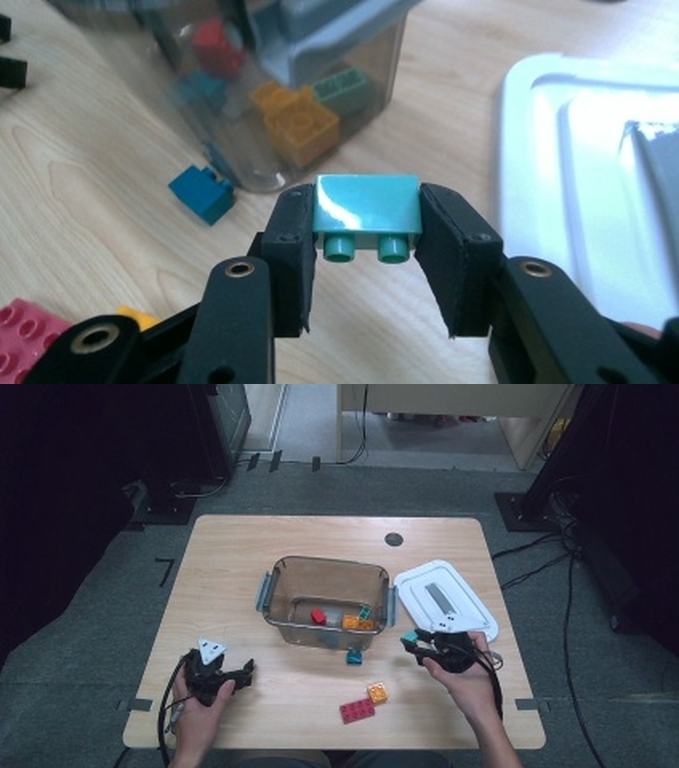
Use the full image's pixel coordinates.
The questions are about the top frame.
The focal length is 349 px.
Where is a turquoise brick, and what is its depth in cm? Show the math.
Location: (369, 208)
Endpoints: (367, 175), (367, 248)
Size in the image = 248 - 175 = 73 px
True size ≈ 2.0 cm
Depth = focal length · true size / size in the image = 349 · 2.0 / 73 = 9.6 cm
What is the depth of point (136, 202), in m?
0.212
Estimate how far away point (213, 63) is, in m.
0.109
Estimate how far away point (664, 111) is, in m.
0.206
